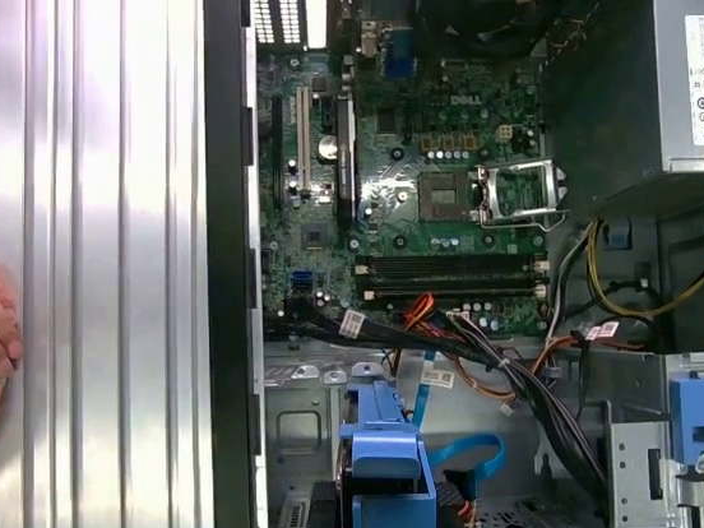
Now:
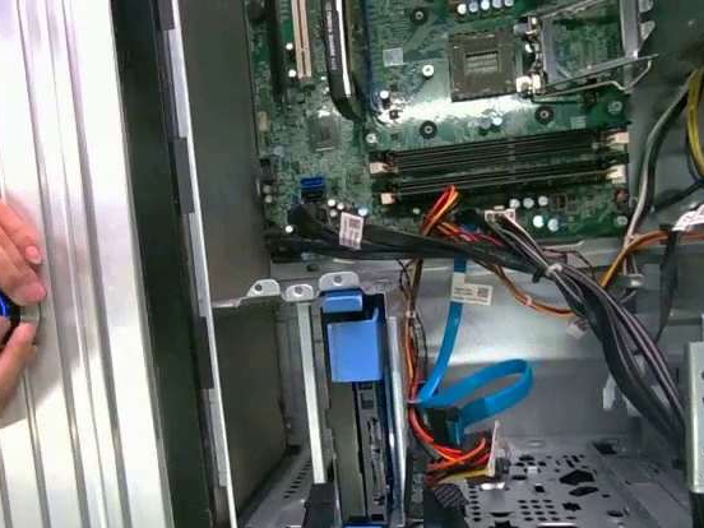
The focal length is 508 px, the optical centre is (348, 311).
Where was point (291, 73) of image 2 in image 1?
[291, 184]
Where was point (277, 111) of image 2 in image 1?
[275, 212]
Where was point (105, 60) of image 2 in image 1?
[110, 146]
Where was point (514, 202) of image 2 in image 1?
[466, 305]
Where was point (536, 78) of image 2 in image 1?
[483, 213]
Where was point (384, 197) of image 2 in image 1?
[367, 294]
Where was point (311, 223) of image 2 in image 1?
[315, 314]
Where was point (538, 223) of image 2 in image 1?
[483, 323]
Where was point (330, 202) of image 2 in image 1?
[318, 293]
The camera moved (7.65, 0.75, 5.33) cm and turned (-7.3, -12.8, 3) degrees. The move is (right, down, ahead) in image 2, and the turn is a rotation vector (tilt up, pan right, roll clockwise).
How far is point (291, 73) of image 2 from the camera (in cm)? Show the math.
In image 1: (291, 184)
Lens distortion: small
Without the rotation = (291, 184) rotated by (7.3, 12.8, -3) degrees = (396, 113)
Disparity in x = 396 - 291 = 105 px
Pixels from centre = 396 - 348 = 48 px
Depth = (focal length * move right - pixels from centre * move ahead) / disparity = (508 * 7.65 - 48 * 5.33) / 105 = (3886.2 - 255.84) / 105 = 3630.36 / 105 = 34.6 cm
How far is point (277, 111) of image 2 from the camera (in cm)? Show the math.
In image 1: (275, 212)
Lens distortion: small
Without the rotation = (275, 212) rotated by (7.3, 12.8, -3) degrees = (382, 145)
Disparity in x = 382 - 277 = 105 px
Pixels from centre = 382 - 348 = 34 px
Depth = (focal length * move right - pixels from centre * move ahead) / disparity = (508 * 7.65 - 34 * 5.33) / 105 = (3886.2 - 181.22) / 105 = 3704.98 / 105 = 35.3 cm
